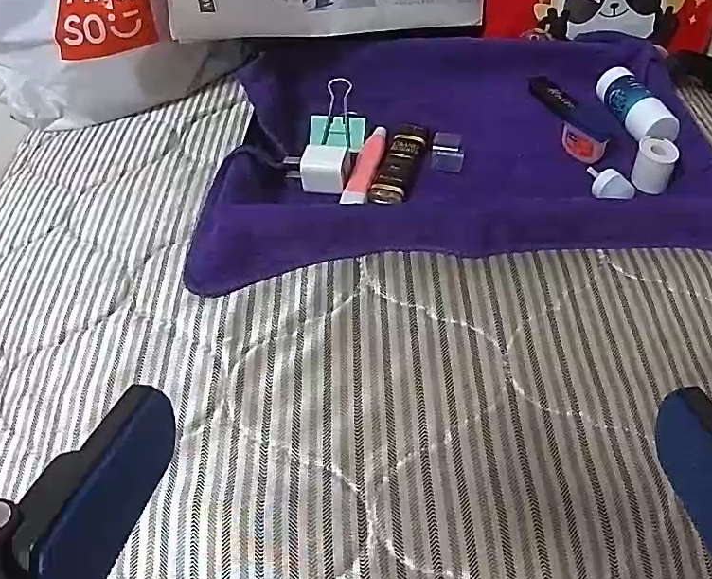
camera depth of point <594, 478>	0.254 metres.
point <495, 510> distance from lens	0.251 metres.
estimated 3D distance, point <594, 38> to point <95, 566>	0.509 metres.
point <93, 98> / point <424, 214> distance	0.313 metres.
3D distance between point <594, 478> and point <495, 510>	0.051 metres.
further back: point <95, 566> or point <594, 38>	Point <594, 38>.
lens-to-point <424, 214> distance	0.326 metres.
